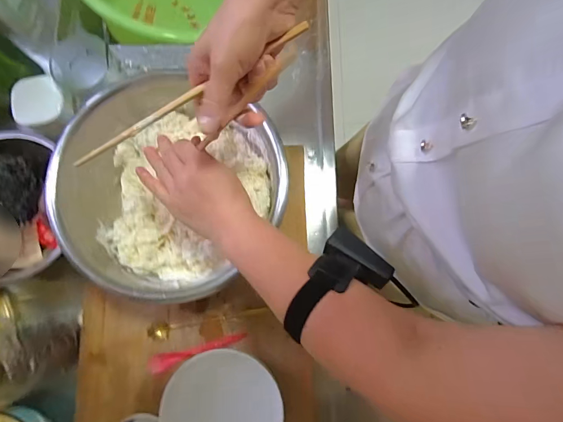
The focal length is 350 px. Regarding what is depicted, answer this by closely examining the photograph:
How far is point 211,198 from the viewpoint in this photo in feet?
1.18

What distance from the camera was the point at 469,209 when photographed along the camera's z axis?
233 millimetres

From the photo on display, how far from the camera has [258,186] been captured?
470mm

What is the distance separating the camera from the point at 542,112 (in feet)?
0.61

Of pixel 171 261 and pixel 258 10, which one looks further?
pixel 171 261

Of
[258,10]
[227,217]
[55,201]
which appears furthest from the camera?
[55,201]

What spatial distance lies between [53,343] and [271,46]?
45.4 centimetres

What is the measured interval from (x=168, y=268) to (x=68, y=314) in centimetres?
18.8

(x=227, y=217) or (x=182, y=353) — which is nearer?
(x=227, y=217)

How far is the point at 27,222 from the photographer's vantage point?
0.51 m

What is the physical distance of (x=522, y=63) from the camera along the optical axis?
204 mm

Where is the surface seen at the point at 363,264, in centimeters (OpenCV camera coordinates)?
(7.7, 5.1, 33.7)

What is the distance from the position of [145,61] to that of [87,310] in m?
0.40

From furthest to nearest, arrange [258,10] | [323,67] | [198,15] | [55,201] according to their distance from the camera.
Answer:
1. [198,15]
2. [323,67]
3. [55,201]
4. [258,10]

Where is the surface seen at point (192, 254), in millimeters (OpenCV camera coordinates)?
(-117, 57, 466)

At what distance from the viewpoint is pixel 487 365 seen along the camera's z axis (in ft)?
0.65

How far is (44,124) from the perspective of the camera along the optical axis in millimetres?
477

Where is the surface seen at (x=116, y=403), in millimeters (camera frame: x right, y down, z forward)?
(-225, 263, 485)

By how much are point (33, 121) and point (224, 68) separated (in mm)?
347

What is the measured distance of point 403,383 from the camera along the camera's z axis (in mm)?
243

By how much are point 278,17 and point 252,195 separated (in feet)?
0.76

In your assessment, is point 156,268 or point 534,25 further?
point 156,268
